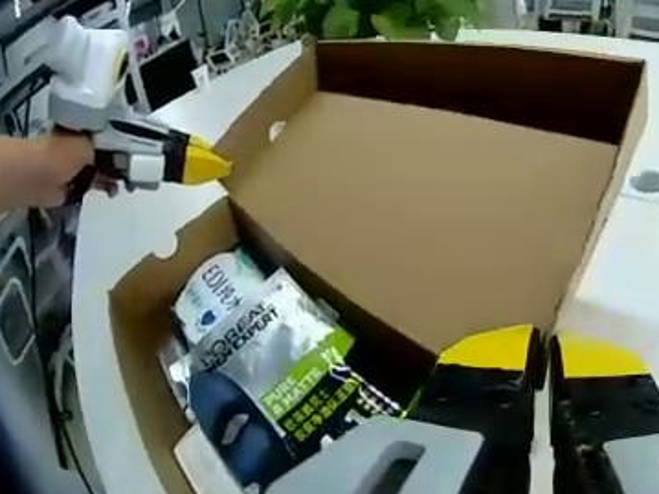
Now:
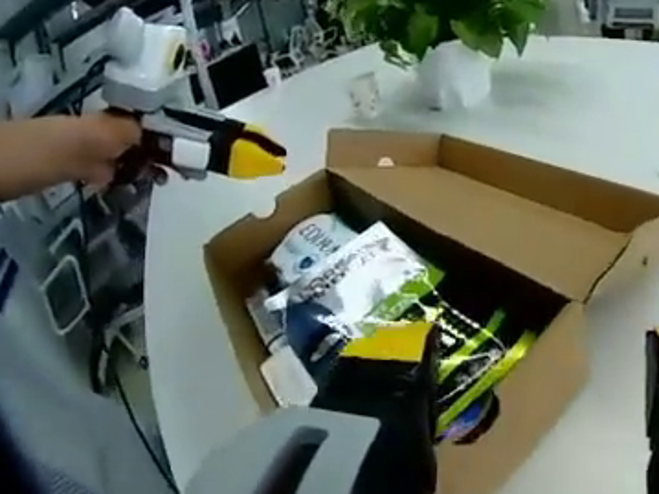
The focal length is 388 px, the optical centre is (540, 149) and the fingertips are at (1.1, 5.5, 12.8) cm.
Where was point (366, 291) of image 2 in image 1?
[270, 359]
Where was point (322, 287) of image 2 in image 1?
[224, 352]
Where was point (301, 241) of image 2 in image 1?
[204, 288]
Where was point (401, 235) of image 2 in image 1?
[304, 287]
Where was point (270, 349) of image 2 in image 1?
[187, 415]
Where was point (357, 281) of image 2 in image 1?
[260, 347]
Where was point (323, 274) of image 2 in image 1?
[225, 336]
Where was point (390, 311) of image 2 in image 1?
[299, 385]
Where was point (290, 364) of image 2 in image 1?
[202, 450]
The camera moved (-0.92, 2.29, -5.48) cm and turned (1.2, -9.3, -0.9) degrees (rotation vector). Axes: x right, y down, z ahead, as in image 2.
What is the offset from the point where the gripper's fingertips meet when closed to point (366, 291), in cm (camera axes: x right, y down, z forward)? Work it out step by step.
Match in image 1: (270, 359)
Lens distortion: too large to triangulate
Depth ≈ 22.3 cm
Right of the camera ≈ -11.4 cm
Down from the camera ≈ 9.3 cm
Offset = (right, down, depth) - fingertips = (-11.4, 9.3, 22.3) - (1.1, 5.5, 12.8) = (-12.5, 3.8, 9.5) cm
Would closing now pinch that exact spot? no
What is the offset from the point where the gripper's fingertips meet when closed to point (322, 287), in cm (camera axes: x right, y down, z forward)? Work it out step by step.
Match in image 1: (224, 352)
Lens distortion: too large to triangulate
Depth ≈ 22.3 cm
Right of the camera ≈ -15.0 cm
Down from the camera ≈ 9.4 cm
Offset = (right, down, depth) - fingertips = (-15.0, 9.4, 22.3) - (1.1, 5.5, 12.8) = (-16.1, 3.9, 9.5) cm
Would closing now pinch that exact spot? no
